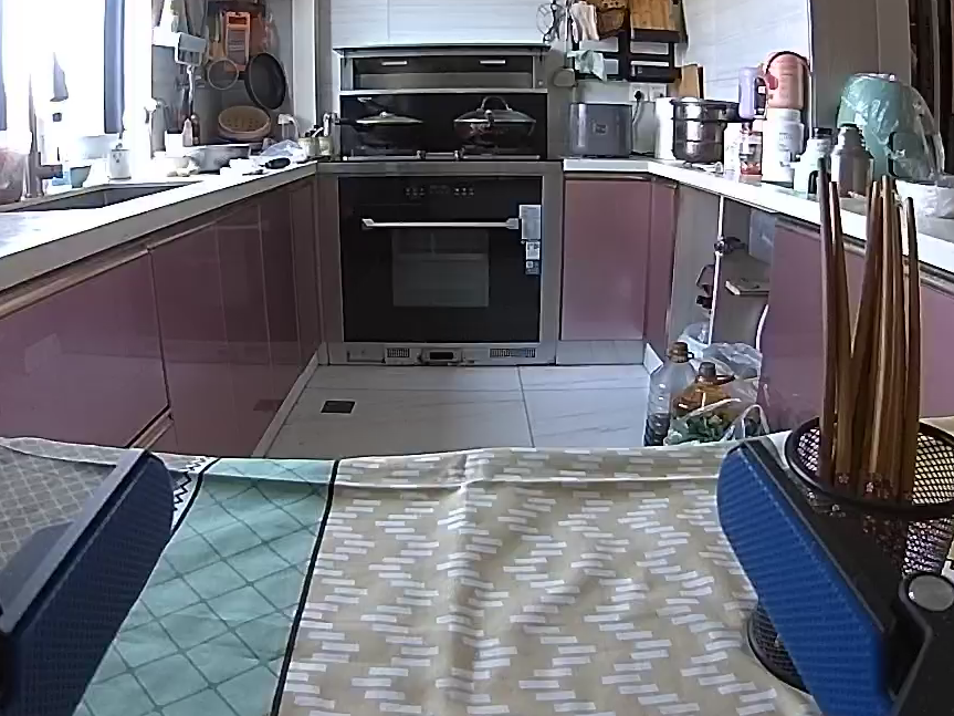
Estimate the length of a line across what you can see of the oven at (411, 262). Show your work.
Physical size ≈ 88.6 cm
Edges: (325, 262), (559, 262)
Size in pixels = 559 − 325 = 234 px
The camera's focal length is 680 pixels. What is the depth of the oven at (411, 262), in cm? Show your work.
Depth = focal length × physical size / size in pixels = 680 × 88.6 / 234 = 257.5 cm
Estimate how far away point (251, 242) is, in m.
1.824
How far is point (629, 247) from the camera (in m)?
2.531
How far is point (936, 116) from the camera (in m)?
2.906
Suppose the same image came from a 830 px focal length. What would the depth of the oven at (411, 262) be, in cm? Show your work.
Depth = focal length × physical size / size in pixels = 830 × 88.6 / 234 = 314.3 cm
